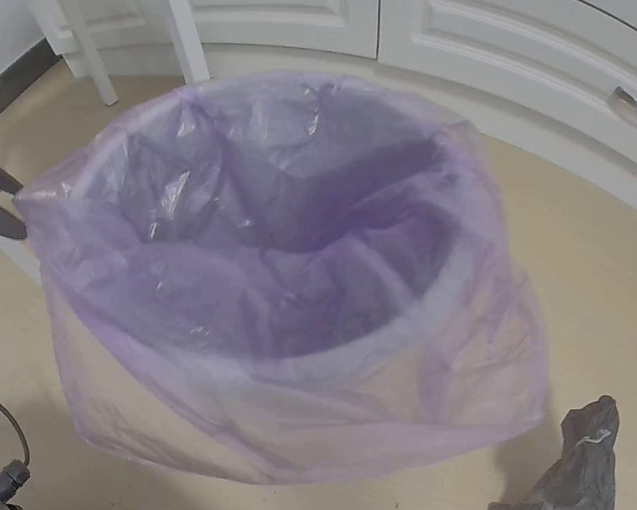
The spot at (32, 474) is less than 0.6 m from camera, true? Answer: Yes.
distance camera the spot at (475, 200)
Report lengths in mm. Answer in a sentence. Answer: The camera is separated from the spot at (475, 200) by 182 mm.
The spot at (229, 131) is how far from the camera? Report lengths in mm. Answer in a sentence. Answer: The spot at (229, 131) lies at roughly 262 mm from the camera.
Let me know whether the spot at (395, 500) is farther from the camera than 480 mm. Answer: No.
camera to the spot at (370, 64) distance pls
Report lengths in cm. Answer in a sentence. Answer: From the viewpoint of this photo, the spot at (370, 64) is 61.1 cm away.
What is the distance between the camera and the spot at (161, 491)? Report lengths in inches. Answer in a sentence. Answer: The z-distance from the camera to the spot at (161, 491) is 10.9 in.
